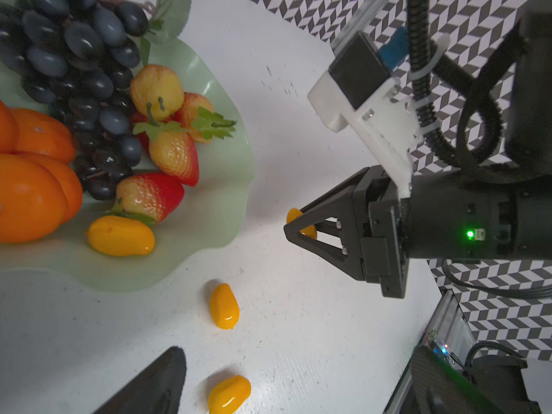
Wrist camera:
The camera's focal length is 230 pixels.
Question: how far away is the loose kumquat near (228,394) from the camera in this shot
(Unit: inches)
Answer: 7.5

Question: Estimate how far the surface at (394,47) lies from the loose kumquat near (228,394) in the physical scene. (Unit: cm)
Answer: 26.1

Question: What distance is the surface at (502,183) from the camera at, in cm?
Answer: 11.6

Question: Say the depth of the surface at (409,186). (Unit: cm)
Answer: 14.4

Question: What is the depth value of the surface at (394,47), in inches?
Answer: 5.2

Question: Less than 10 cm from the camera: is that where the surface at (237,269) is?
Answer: no

